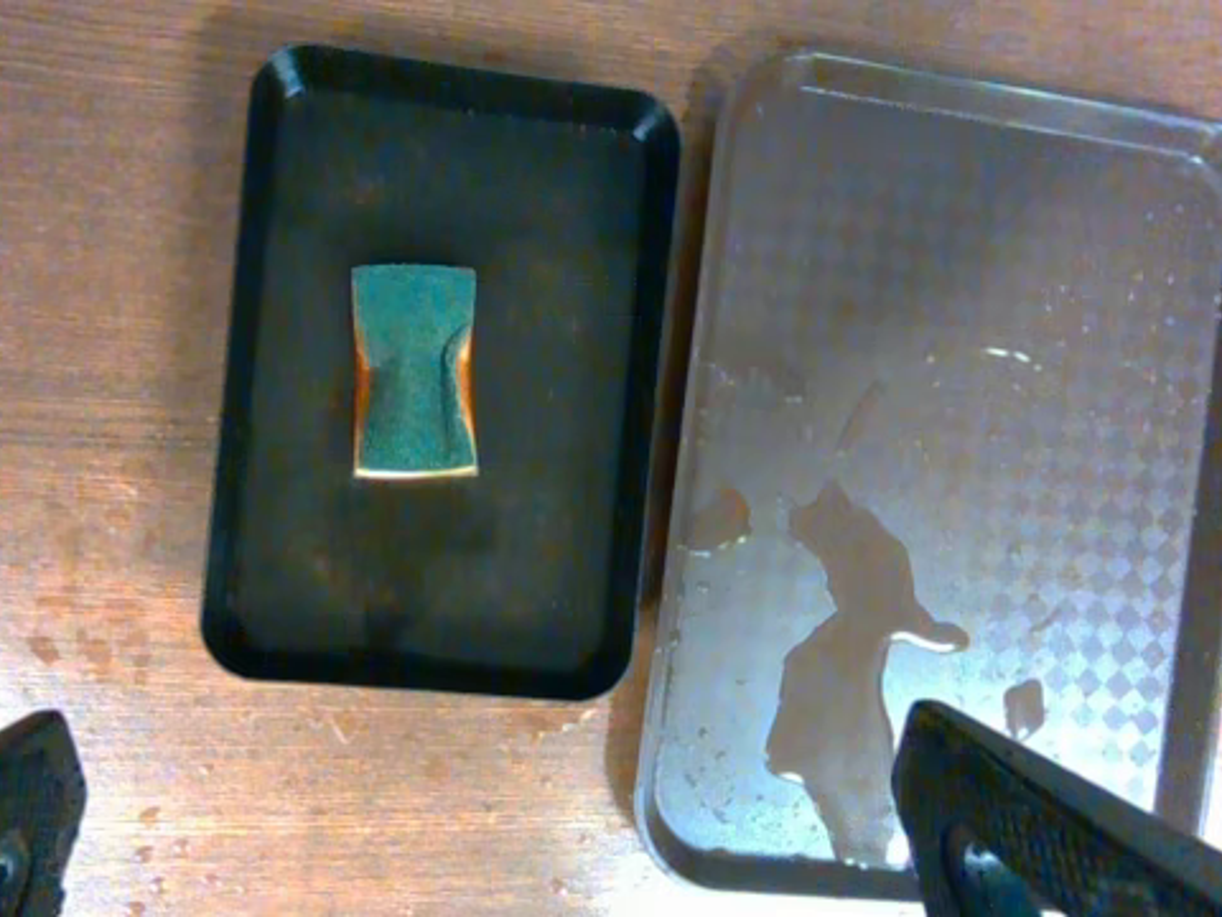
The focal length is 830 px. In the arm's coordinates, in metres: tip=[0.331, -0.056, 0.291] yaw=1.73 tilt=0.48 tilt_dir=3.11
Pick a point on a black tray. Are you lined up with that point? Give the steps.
Black tray: pixel (426, 584)
Going straight down, the gripper lands at: (429, 535)
Offset right in the image ~ -0.001 m
Offset up in the image ~ -0.023 m
Image right, in the arm's axes = (cos(yaw), sin(yaw)) = (cos(1.73), sin(1.73)) = (-0.159, 0.987)
Image up, in the arm's axes = (-sin(yaw), cos(yaw)) = (-0.987, -0.159)
Move = offset right * image right + offset up * image up = -0.001 * (-0.159, 0.987) + (-0.023) * (-0.987, -0.159) = (0.023, 0.003) m
Goal = tip + move = (0.331, -0.056) + (0.023, 0.003) = (0.354, -0.053) m
Length of the move = sqrt(0.023**2 + 0.003**2) = 0.023 m
Lined up (within 0.02 m)? 0.023 >= 0.02, so no
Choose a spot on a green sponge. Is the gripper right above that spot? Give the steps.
Green sponge: pixel (416, 296)
Going straight down, the gripper lands at: (429, 535)
Offset right in the image ~ -0.008 m
Offset up in the image ~ 0.109 m
Image right, in the arm's axes = (cos(yaw), sin(yaw)) = (cos(1.73), sin(1.73)) = (-0.159, 0.987)
Image up, in the arm's axes = (-sin(yaw), cos(yaw)) = (-0.987, -0.159)
Move = offset right * image right + offset up * image up = -0.008 * (-0.159, 0.987) + 0.109 * (-0.987, -0.159) = (-0.106, -0.025) m
Goal = tip + move = (0.331, -0.056) + (-0.106, -0.025) = (0.225, -0.081) m
Length of the move = sqrt((-0.106)**2 + (-0.025)**2) = 0.109 m
Lined up (within 0.02 m)? 0.109 >= 0.02, so no
